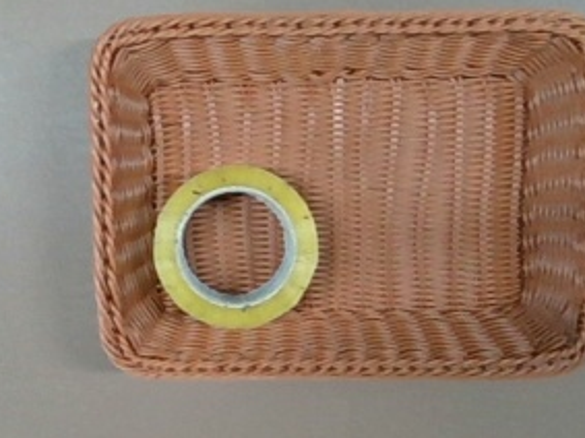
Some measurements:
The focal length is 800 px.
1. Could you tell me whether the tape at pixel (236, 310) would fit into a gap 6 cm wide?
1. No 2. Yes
1
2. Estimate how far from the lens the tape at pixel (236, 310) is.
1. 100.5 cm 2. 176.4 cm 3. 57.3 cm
3
